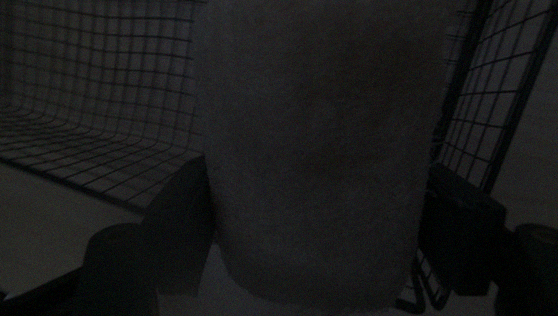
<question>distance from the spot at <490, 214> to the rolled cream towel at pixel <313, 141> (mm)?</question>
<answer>44 millimeters</answer>
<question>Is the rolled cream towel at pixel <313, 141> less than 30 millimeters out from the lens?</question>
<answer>No</answer>
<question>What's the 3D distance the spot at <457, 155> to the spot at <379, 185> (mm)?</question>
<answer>136 millimeters</answer>
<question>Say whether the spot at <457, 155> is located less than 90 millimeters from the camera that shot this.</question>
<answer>No</answer>
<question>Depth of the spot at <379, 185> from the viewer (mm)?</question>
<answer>65 millimeters</answer>
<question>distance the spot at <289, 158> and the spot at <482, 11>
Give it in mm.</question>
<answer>162 millimeters</answer>
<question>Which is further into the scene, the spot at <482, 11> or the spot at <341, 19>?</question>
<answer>The spot at <482, 11></answer>
